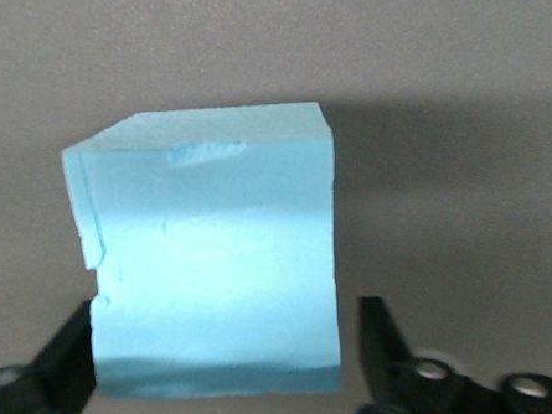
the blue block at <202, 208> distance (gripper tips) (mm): 86
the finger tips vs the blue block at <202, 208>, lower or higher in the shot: lower
